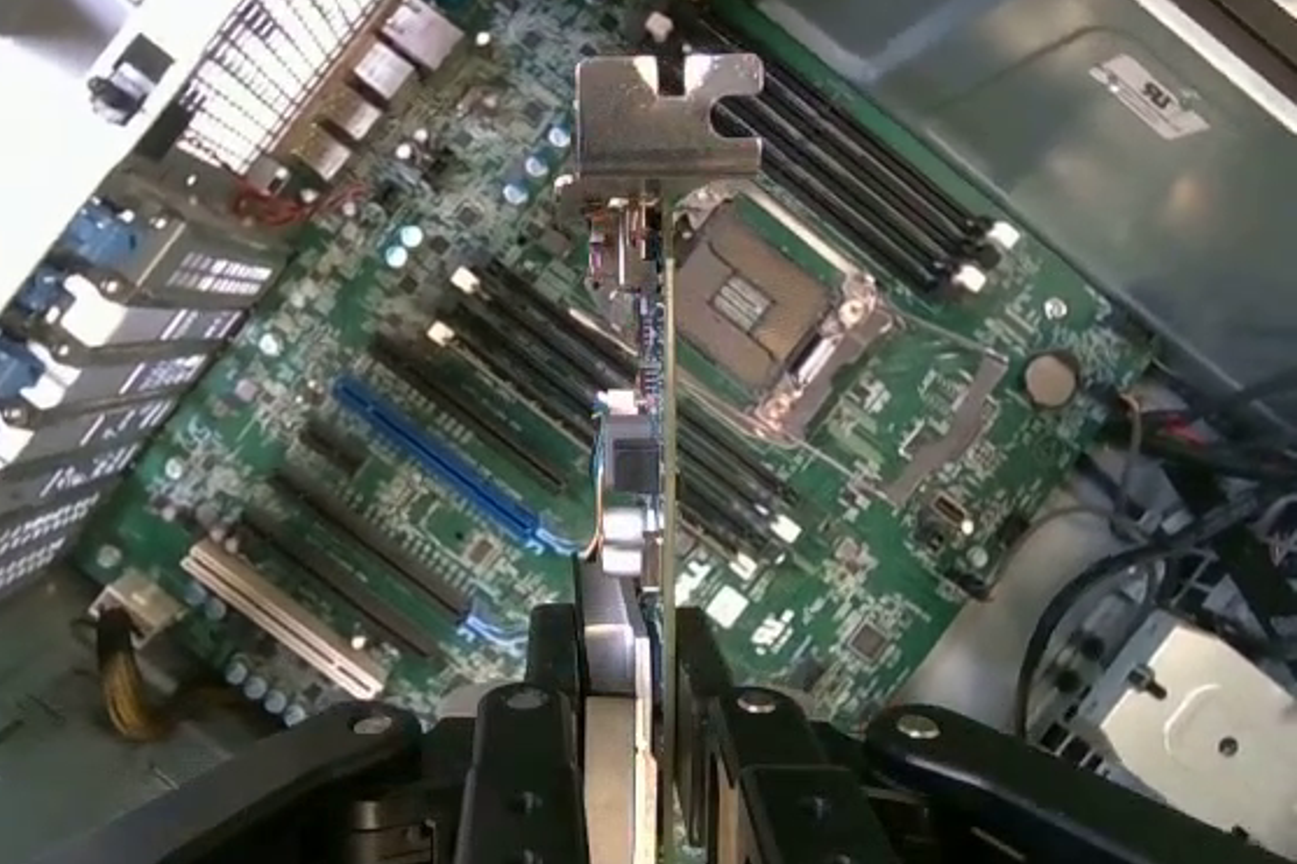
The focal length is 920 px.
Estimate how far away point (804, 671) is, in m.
0.350
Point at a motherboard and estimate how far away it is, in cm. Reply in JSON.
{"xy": [362, 504], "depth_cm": 34.4}
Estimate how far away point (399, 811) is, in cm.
9.4
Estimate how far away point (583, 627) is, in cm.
13.5
